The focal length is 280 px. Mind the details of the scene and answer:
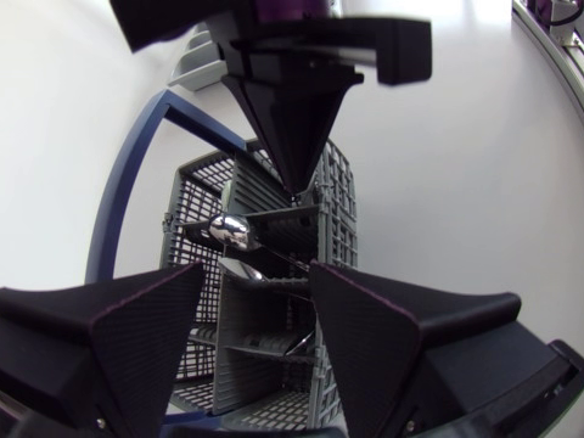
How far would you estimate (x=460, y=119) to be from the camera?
0.851ft

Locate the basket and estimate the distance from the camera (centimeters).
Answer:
[337, 201], 19.7 centimeters

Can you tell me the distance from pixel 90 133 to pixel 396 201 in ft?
2.195

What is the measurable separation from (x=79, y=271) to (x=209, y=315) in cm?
43.4

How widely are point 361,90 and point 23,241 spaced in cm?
66.2

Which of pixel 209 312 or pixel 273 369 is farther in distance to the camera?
pixel 209 312

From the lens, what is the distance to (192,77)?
1.449ft

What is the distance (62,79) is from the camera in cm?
42.5

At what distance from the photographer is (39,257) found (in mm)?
383

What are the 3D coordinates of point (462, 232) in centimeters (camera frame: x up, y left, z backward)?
(-1.6, -16.7, -23.1)

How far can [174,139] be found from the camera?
479 mm

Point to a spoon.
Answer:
(229, 228)

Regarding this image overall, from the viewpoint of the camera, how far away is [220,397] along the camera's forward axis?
6.54 inches

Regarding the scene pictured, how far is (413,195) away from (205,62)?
49.1 cm

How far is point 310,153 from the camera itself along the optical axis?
144mm

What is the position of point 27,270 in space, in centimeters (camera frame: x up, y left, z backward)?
(-12.0, 51.7, -35.2)

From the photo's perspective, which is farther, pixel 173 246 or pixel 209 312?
pixel 209 312

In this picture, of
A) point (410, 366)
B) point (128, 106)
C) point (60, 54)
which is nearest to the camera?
point (410, 366)

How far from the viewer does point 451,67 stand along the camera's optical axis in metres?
0.277
